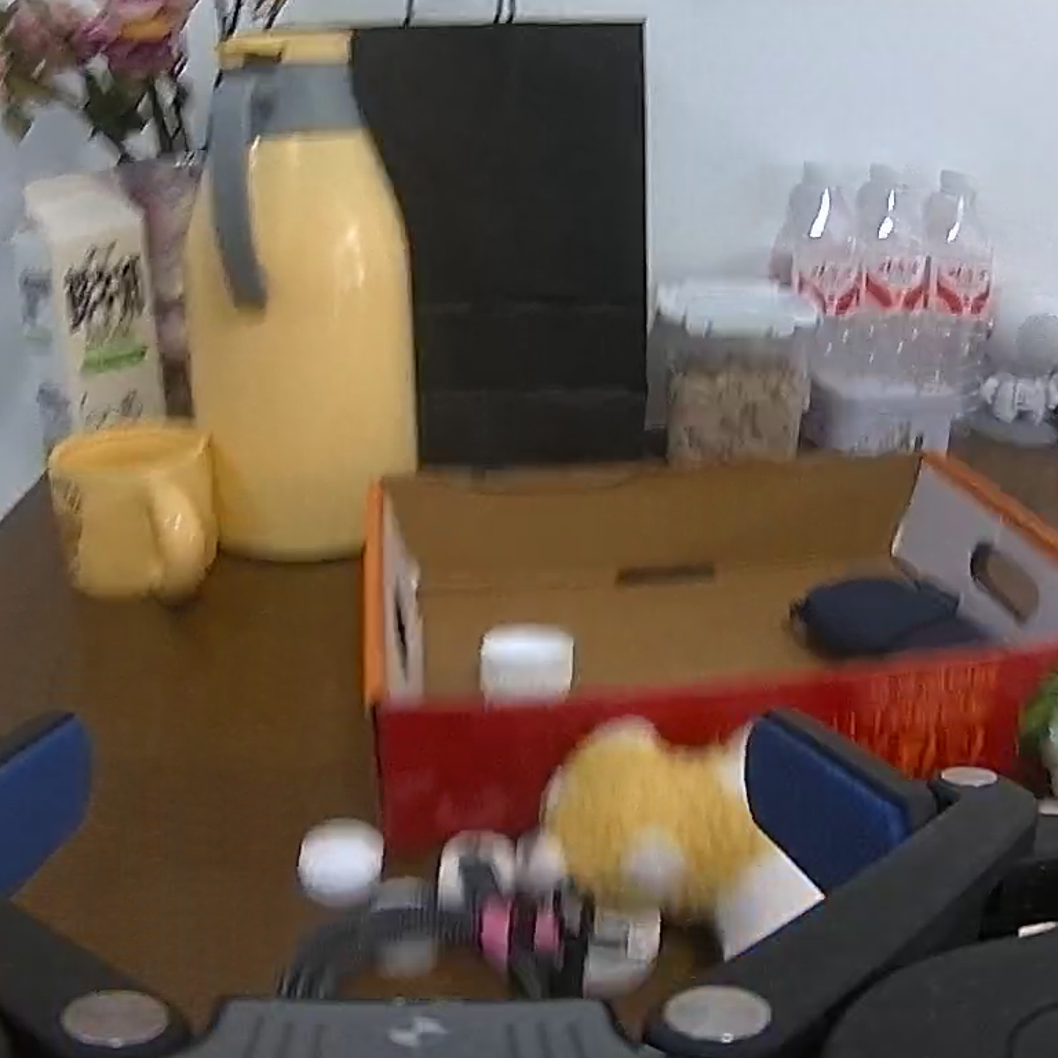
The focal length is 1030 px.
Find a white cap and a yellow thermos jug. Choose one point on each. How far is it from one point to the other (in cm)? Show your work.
White cap: pixel (340, 860), depth ~ 34.8 cm
Yellow thermos jug: pixel (298, 314), depth ~ 57.6 cm
Offset in the image plane ~ 22.9 cm
Depth offset = 57.6 - 34.8 = 22.8 cm
Straight-line distance = sqrt(offset in the image plane**2 + depth offset**2) = sqrt(22.9**2 + 22.8**2) = 32.3 cm
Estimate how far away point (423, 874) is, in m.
0.36
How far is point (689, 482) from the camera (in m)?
0.56
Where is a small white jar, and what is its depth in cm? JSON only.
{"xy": [529, 655], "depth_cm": 44.3}
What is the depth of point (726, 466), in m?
0.56
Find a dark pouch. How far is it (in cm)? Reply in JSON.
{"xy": [875, 613], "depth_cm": 46.3}
